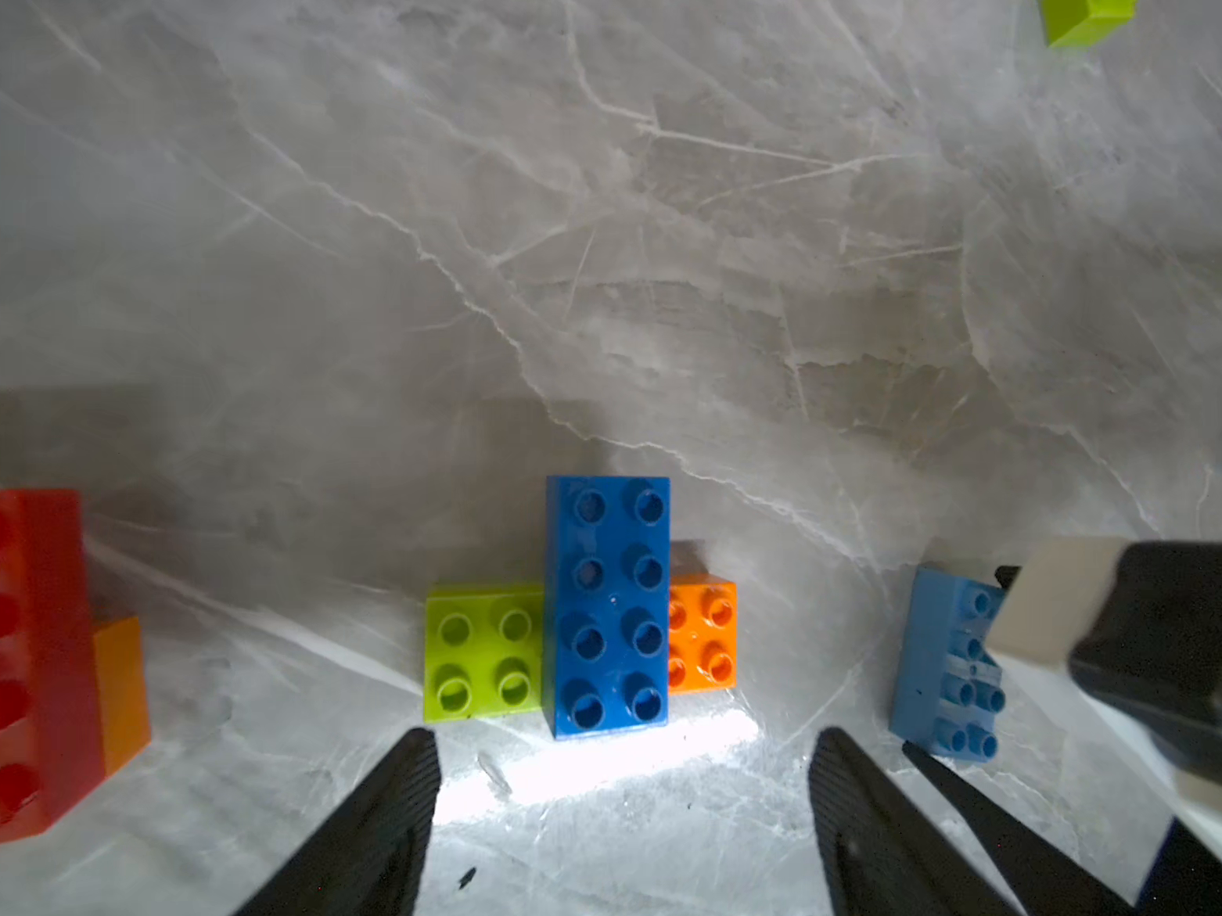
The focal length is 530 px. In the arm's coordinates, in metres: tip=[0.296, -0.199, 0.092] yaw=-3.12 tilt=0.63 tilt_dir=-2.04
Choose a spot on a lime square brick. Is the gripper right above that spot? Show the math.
Lime square brick: at (483, 651)
Spot straight below the gripper: (571, 686)
Offset right in the picture ≈ -0.021 m
Offset up in the picture ≈ 0.005 m
Picture right, in the arm's axes = (cos(yaw), sin(yaw)) = (cos(-3.12), sin(-3.12)) = (-1.000, -0.022)
Picture up, in the arm's axes = (-sin(yaw), cos(yaw)) = (0.022, -1.000)
Move = offset right × picture right + offset up × picture up = -0.021 × (-1.000, -0.022) + 0.005 × (0.022, -1.000) = (0.021, -0.005) m
New position = tip + move = (0.296, -0.199) + (0.021, -0.005) = (0.317, -0.204) m
Distance to move = √(0.021² + (-0.005)²) = 0.022 m
Lined up (within 0.02 m)? 0.022 ≥ 0.02, so no
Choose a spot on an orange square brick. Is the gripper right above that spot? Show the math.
Orange square brick: at (700, 635)
Spot straight below the gripper: (571, 686)
Offset right in the picture ≈ 0.046 m
Offset up in the picture ≈ 0.005 m
Picture right, in the arm's axes = (cos(yaw), sin(yaw)) = (cos(-3.12), sin(-3.12)) = (-1.000, -0.022)
Picture up, in the arm's axes = (-sin(yaw), cos(yaw)) = (0.022, -1.000)
Move = offset right × picture right + offset up × picture up = 0.046 × (-1.000, -0.022) + 0.005 × (0.022, -1.000) = (-0.046, -0.006) m
New position = tip + move = (0.296, -0.199) + (-0.046, -0.006) = (0.250, -0.205) m
Distance to move = √((-0.046)² + (-0.006)²) = 0.046 m
Lined up (within 0.02 m)? 0.046 ≥ 0.02, so no
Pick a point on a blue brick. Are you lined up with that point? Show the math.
Blue brick: at (608, 607)
Spot straight below the gripper: (571, 686)
Offset right in the picture ≈ 0.010 m
Offset up in the picture ≈ 0.018 m
Picture right, in the arm's axes = (cos(yaw), sin(yaw)) = (cos(-3.12), sin(-3.12)) = (-1.000, -0.022)
Picture up, in the arm's axes = (-sin(yaw), cos(yaw)) = (0.022, -1.000)
Move = offset right × picture right + offset up × picture up = 0.010 × (-1.000, -0.022) + 0.018 × (0.022, -1.000) = (-0.010, -0.018) m
New position = tip + move = (0.296, -0.199) + (-0.010, -0.018) = (0.286, -0.217) m
Distance to move = √((-0.010)² + (-0.018)²) = 0.021 m
Lined up (within 0.02 m)? 0.021 ≥ 0.02, so no
